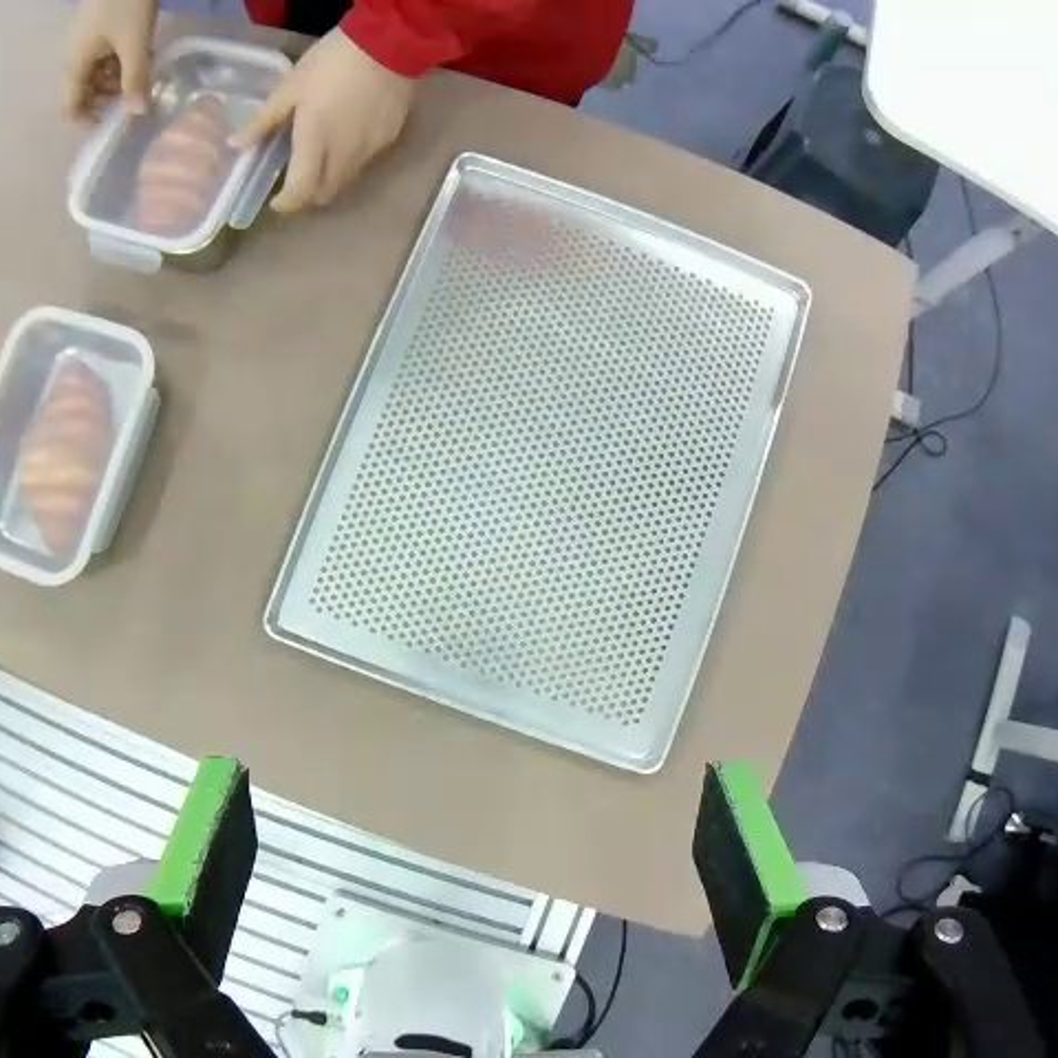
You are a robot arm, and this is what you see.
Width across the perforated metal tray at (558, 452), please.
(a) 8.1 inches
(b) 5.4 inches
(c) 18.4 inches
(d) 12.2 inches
(d)
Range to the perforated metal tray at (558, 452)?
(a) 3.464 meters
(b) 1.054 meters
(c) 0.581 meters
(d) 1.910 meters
(c)
